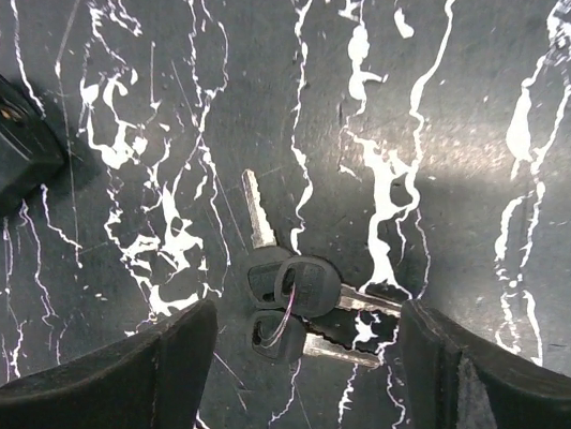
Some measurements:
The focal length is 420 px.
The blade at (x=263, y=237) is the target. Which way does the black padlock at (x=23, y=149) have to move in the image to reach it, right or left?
right
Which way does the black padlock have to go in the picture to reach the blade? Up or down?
down
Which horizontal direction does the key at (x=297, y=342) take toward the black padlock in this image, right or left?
left
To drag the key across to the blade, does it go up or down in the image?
up
